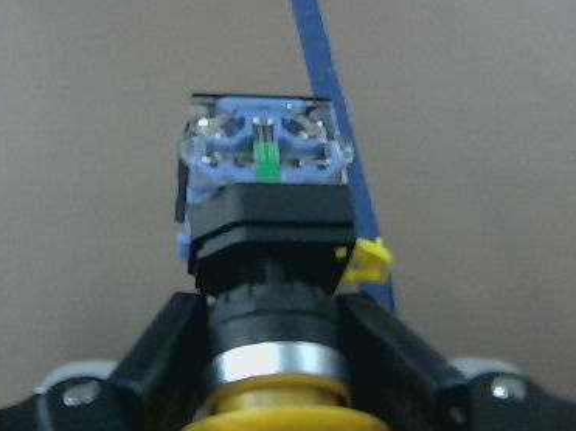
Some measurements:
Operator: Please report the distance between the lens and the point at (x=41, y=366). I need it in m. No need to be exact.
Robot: roughly 0.19m
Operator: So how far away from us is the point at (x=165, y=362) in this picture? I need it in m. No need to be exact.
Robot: roughly 0.13m
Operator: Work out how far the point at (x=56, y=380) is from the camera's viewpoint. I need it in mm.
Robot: roughly 114mm
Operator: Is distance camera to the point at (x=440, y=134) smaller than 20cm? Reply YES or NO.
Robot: NO
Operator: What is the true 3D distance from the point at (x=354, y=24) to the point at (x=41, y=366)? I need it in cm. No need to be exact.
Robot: roughly 15cm
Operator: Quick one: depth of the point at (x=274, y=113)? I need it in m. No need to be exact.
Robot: roughly 0.16m
